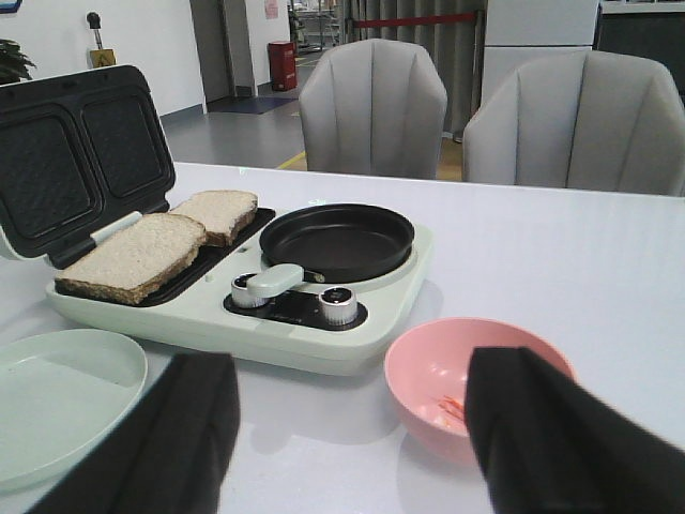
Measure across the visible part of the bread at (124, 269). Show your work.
Actual span ≈ 13.3 cm
Edges: (87, 296), (193, 220)
Span in pixels = sqrt((193 - 87)^2 + (296 - 220)^2) = 130 px
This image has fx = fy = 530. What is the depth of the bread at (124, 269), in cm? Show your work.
Distance from the camera = focal length * actual span / span in pixels = 530 * 13.3 / 130 = 54.2 cm
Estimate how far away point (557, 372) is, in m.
0.091
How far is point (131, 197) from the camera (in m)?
0.647
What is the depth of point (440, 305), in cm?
56.2
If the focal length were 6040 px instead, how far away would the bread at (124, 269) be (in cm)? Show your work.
Distance from the camera = focal length * actual span / span in pixels = 6040 * 13.3 / 130 = 617.9 cm
